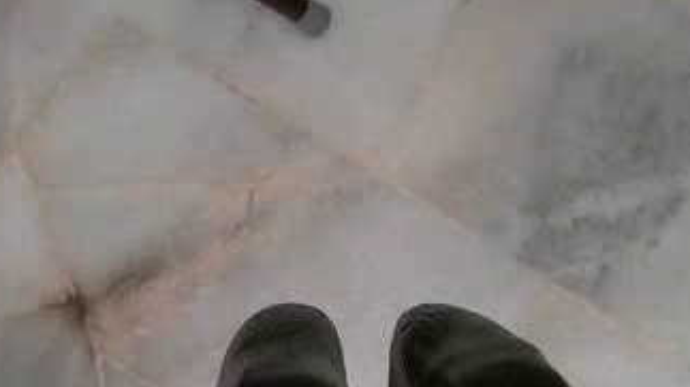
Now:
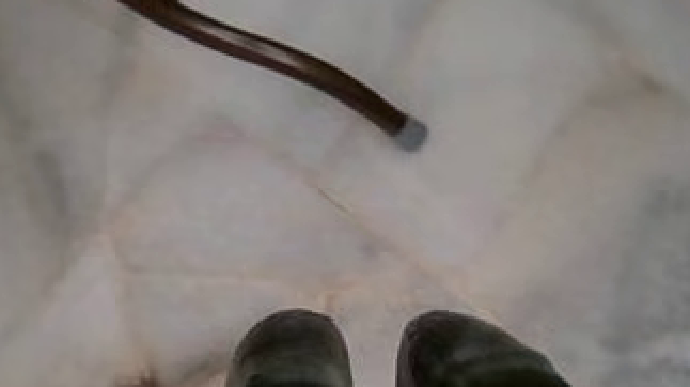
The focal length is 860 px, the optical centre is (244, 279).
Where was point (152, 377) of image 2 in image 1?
[78, 293]
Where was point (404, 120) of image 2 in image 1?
[307, 5]
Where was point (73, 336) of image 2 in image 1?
out of view
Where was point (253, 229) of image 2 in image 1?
[165, 133]
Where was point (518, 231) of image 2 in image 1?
[431, 107]
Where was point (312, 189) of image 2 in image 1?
[221, 85]
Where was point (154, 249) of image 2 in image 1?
[67, 163]
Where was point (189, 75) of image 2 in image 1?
out of view
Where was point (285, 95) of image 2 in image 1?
out of view
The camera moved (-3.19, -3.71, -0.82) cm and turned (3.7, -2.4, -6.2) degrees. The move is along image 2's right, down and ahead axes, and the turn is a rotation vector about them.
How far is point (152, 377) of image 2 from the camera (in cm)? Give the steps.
In image 1: (78, 293)
Lens distortion: small
With the camera's turn undone = (78, 293) rotated by (-3.7, 2.4, 6.2) degrees = (111, 332)
Disparity in y = 332 - 377 = -45 px
Pixels from centre = 332 - 279 = 53 px
Depth = (focal length × move down - pixels from centre × move ahead) / disparity = (860 × (-3.71) - 53 × (-0.82)) / (-45) = (-3190.6 - (-43.46)) / (-45) = -3147.14 / (-45) = 69.9 cm
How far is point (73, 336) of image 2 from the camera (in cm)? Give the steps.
In image 1: out of view, so can't triangulate
Depth ≈ 71.6 cm
